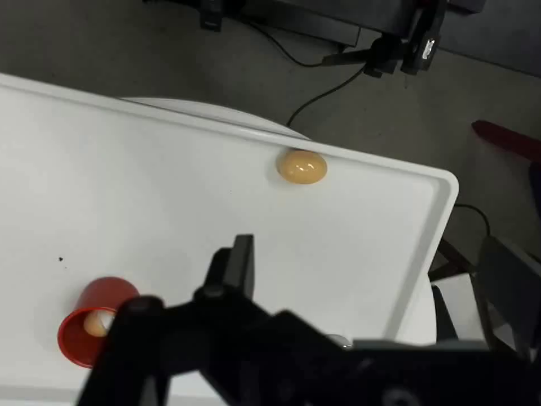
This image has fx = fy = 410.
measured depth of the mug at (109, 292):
56.4 cm
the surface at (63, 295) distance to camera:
60.1 cm
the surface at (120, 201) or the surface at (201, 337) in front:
the surface at (201, 337)
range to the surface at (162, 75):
129.7 cm
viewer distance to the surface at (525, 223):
161.4 cm
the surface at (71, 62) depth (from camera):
125.9 cm
